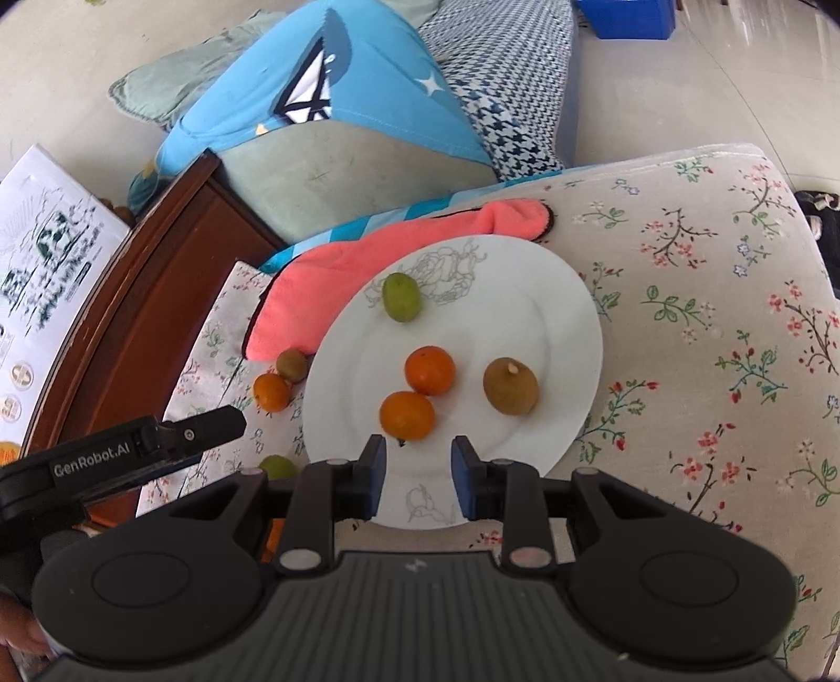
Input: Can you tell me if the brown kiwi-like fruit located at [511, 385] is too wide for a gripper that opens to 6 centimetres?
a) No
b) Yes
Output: a)
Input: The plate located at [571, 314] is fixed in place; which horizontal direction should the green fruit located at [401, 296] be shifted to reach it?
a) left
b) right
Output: b)
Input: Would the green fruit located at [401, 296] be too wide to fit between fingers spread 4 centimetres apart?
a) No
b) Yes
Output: a)
